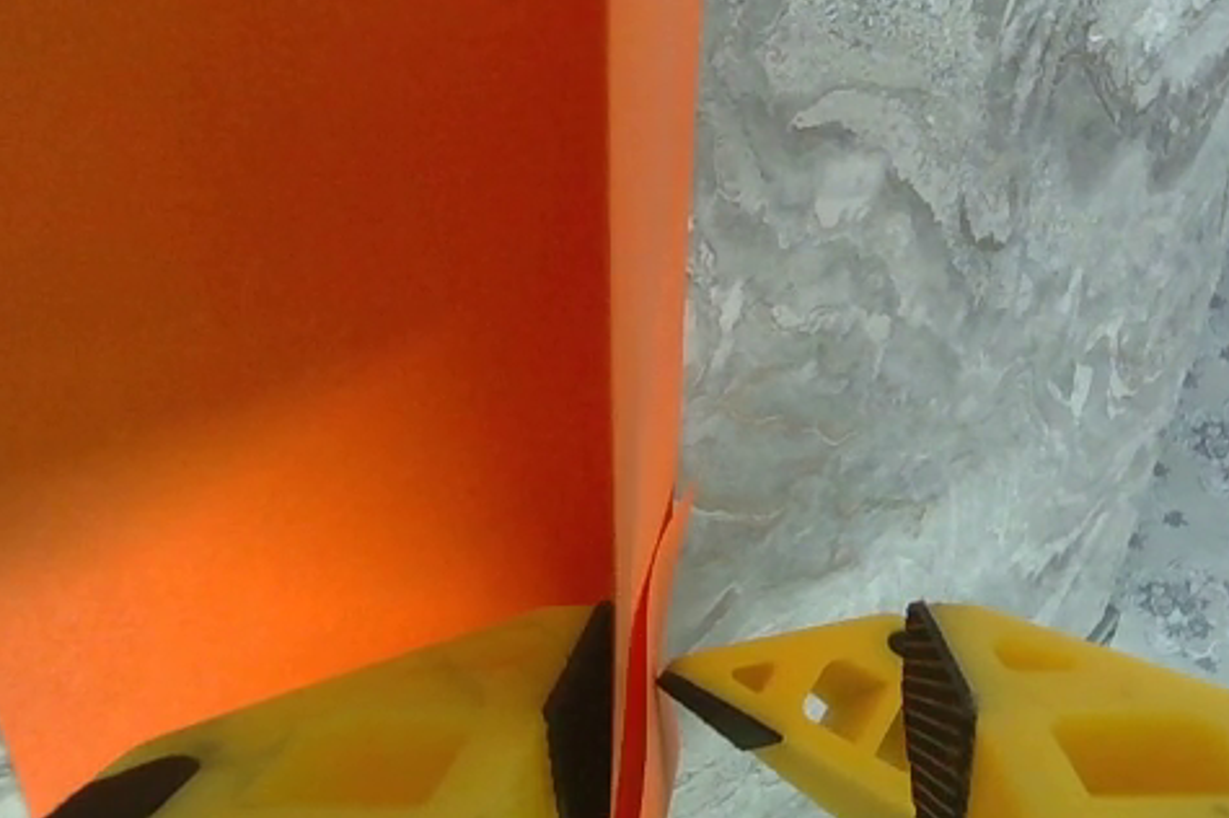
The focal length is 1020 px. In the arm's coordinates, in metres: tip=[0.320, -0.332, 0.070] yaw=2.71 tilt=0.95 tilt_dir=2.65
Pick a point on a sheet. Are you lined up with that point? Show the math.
Sheet: at (272, 226)
Where the gripper would land if it went straight down: (435, 468)
Gap right in the picture ≈ -0.011 m
Gap up in the picture ≈ 0.035 m
Picture right, in the arm's axes = (cos(yaw), sin(yaw)) = (cos(2.71), sin(2.71)) = (-0.908, 0.418)
Picture up, in the arm's axes = (-sin(yaw), cos(yaw)) = (-0.418, -0.908)
Move = gap right * picture right + gap up * picture up = -0.011 * (-0.908, 0.418) + 0.035 * (-0.418, -0.908) = (-0.005, -0.036) m
Goal = tip + move = (0.320, -0.332) + (-0.005, -0.036) = (0.315, -0.368) m
Distance to move = sqrt((-0.005)^2 + (-0.036)^2) = 0.036 m
Lined up (within 0.02 m)? 0.036 >= 0.02, so no
